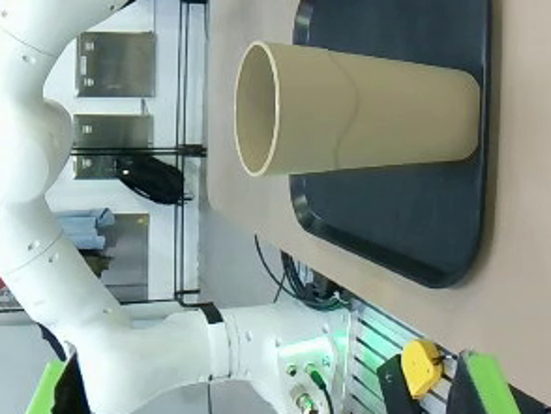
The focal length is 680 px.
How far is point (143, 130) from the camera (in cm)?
415.7
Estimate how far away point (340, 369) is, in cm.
95.7
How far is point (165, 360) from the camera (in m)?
0.912
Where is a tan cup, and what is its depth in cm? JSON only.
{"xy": [317, 109], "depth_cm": 39.8}
